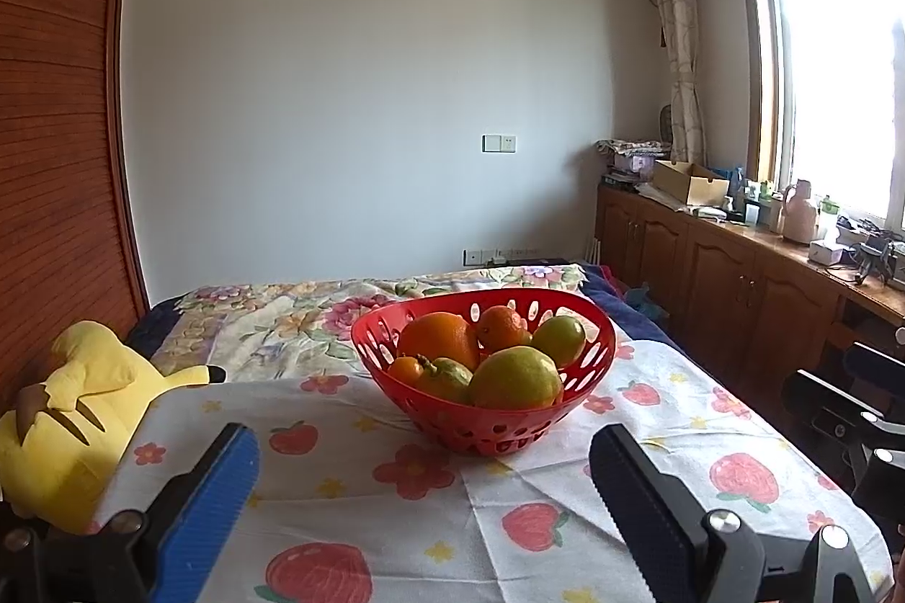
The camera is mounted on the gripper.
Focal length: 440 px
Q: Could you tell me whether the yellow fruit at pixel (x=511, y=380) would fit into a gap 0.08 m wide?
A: yes
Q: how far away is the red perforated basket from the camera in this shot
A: Close to 0.324 m.
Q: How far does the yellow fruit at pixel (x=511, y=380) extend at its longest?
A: It's about 0.064 m long.
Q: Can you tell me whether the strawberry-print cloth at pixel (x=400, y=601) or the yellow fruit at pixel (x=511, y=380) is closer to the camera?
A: Closer: the strawberry-print cloth
